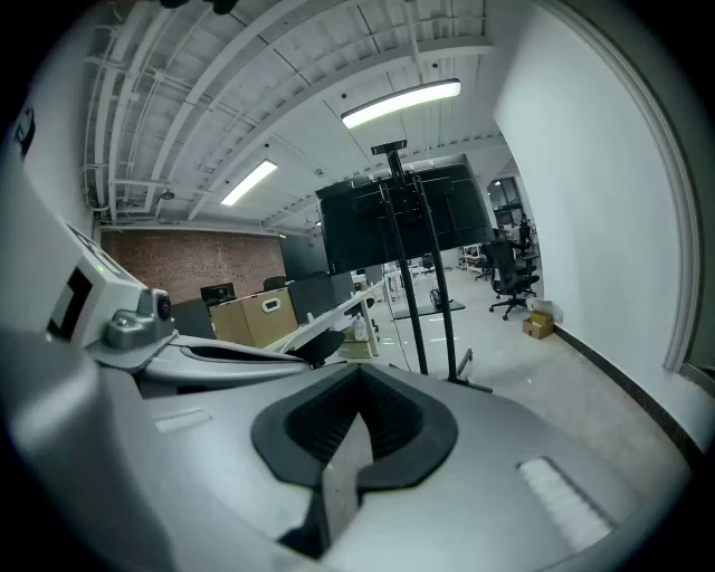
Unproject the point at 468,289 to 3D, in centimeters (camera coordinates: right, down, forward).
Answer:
(248.0, 16.6, 347.8)

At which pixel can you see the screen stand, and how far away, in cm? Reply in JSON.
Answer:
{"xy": [409, 293], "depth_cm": 97.4}

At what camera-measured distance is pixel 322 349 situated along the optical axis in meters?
1.258

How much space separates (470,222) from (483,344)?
47.94 inches

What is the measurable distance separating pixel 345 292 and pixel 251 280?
313.2 cm

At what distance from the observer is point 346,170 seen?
267.9 cm

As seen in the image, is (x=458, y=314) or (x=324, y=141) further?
(x=458, y=314)

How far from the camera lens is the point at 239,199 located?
100.57 inches

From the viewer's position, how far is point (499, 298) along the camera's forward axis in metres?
2.379

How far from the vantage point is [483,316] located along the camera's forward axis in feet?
6.551

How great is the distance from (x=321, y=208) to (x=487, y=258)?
217.9 centimetres

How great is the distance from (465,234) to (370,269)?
4.282 ft

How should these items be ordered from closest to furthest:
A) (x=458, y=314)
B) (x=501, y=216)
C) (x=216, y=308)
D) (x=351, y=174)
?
(x=216, y=308) < (x=458, y=314) < (x=351, y=174) < (x=501, y=216)

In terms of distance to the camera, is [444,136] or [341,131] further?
[444,136]

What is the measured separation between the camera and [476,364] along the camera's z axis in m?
1.164

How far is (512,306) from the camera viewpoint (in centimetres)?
174.4

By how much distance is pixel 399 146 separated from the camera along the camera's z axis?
0.993 metres

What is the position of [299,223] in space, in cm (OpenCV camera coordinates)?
(-157.5, -152.2, 407.2)
